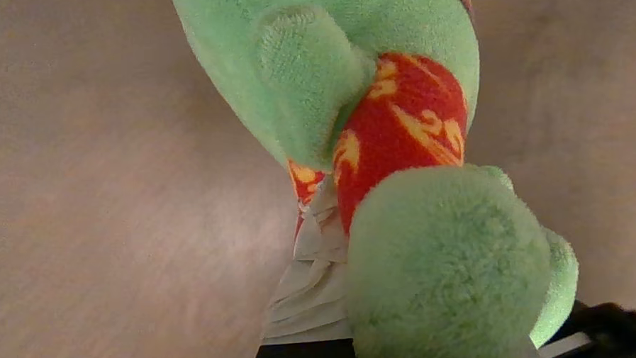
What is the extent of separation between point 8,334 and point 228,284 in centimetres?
24.5

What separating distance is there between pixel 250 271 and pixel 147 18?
1.020 feet

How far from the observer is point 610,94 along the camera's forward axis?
2.220 ft

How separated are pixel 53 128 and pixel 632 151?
82.6 cm

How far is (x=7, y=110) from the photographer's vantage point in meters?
0.434

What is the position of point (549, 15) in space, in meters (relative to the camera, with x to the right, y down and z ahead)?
(0.296, -0.208, 0.587)

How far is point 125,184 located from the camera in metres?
0.494

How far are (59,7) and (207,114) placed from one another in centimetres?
15.6

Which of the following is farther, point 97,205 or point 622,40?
point 622,40

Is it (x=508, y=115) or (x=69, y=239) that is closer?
(x=69, y=239)

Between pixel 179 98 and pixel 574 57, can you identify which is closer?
pixel 179 98

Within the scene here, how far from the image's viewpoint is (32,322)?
0.518 metres

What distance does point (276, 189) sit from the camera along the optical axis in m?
0.552

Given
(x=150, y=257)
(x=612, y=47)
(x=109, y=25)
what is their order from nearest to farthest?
(x=109, y=25)
(x=150, y=257)
(x=612, y=47)

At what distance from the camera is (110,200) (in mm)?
495

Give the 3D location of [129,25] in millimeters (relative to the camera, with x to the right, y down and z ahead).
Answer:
(-173, -140, 441)

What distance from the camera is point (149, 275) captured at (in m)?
0.543

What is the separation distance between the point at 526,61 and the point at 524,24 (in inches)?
1.89

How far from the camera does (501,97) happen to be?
0.611 meters

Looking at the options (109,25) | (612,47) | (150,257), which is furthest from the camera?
(612,47)

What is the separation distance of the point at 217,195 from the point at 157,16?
194 mm

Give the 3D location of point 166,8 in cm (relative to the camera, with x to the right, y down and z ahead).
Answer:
(-14.0, -15.8, 44.4)

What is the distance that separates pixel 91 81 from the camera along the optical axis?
0.448 metres
